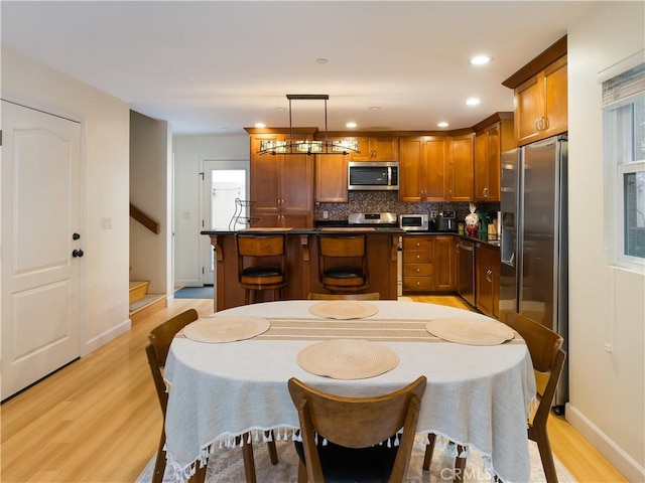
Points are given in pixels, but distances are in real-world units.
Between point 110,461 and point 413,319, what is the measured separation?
1.68 metres

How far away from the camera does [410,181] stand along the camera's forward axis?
566 cm

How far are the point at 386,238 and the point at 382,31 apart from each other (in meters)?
1.71

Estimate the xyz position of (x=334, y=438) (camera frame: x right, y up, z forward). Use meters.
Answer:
(0.03, -0.56, 1.11)

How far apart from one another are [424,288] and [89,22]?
15.6 feet

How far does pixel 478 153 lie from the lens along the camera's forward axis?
5242 millimetres

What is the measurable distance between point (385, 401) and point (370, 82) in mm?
2916

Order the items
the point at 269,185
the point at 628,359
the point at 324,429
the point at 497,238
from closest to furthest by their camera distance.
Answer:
the point at 324,429 → the point at 628,359 → the point at 497,238 → the point at 269,185

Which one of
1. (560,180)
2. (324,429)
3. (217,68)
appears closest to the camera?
(324,429)

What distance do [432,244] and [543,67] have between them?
3.09m

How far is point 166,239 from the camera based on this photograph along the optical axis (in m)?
4.83

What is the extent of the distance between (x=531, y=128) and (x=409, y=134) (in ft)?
9.09

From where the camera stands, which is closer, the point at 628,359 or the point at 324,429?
the point at 324,429

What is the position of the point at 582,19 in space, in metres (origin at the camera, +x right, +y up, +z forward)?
(1.45, 1.24, 2.21)

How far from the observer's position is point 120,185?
390 centimetres

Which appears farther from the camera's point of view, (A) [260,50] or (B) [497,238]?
(B) [497,238]

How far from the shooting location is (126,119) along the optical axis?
399cm

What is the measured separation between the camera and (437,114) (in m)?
4.59

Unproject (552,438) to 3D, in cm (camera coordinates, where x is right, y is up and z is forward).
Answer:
(128, -110, 219)

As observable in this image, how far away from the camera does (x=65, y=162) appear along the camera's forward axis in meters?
3.14

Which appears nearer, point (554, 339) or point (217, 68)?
point (554, 339)

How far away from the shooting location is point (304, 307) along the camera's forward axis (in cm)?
208

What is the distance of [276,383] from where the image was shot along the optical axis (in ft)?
3.94
